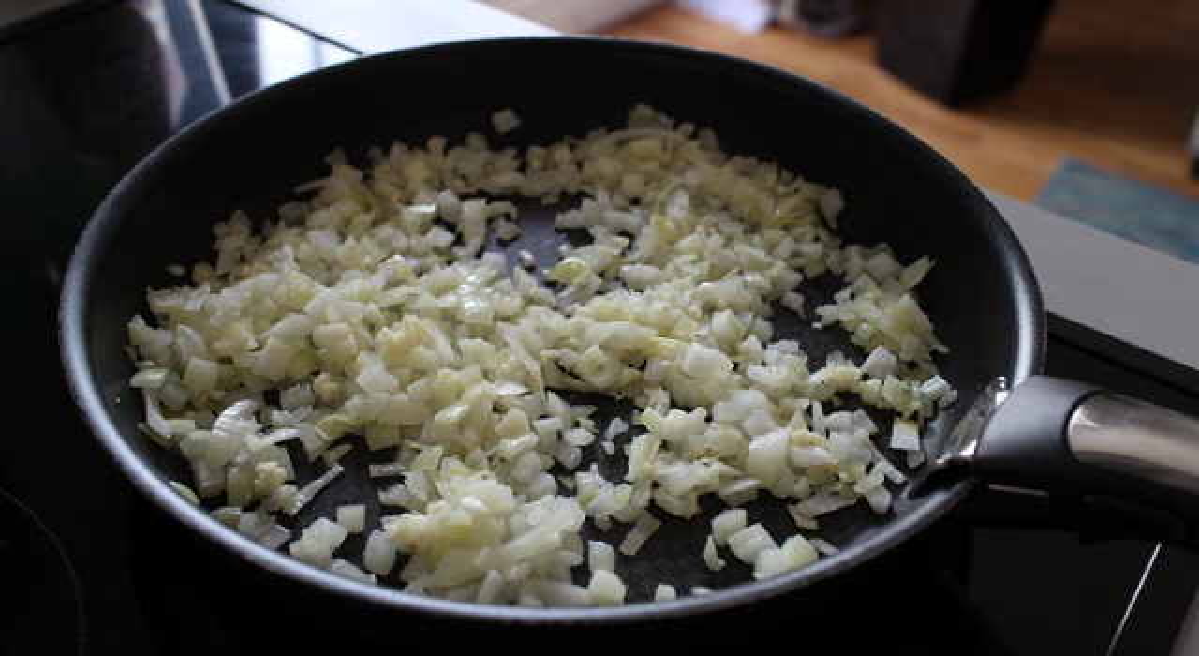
What depth would a depth sensor at the camera report for the pile of chopped onion at pixel (516, 355)?
[1] 21.2 centimetres
[2] 44.6 centimetres
[2] 44.6 centimetres
What is the real-world size of the pile of chopped onion at pixel (516, 355) at its longest?
[1] 13.2 centimetres
[2] 22.5 centimetres
[3] 38.5 centimetres
[4] 65.7 centimetres
[2] 22.5 centimetres
